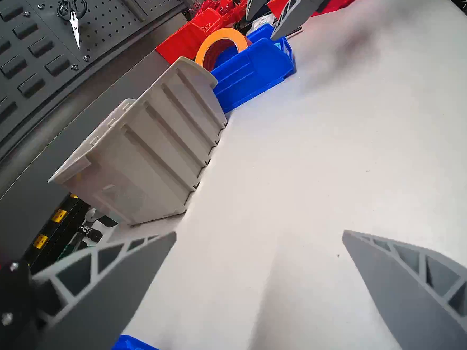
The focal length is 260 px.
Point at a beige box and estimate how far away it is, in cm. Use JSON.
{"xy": [147, 155], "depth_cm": 27.8}
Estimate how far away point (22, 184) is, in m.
0.358
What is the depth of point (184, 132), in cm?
33.2
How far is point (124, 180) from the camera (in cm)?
25.6
